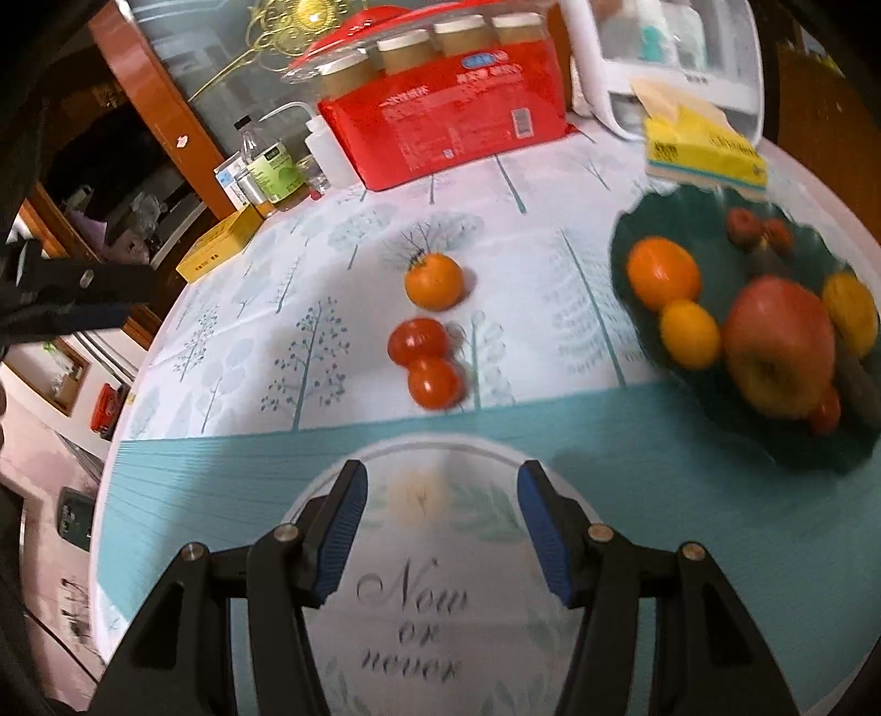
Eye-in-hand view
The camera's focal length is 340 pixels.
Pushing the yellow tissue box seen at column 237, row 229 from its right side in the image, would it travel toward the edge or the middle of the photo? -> The edge
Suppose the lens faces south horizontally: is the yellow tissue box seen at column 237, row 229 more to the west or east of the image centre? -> East
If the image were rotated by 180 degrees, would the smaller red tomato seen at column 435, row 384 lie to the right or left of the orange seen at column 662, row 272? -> Right
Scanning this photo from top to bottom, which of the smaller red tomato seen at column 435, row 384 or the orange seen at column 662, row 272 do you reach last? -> The smaller red tomato
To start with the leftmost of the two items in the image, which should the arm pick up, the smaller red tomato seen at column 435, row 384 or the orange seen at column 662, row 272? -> The smaller red tomato
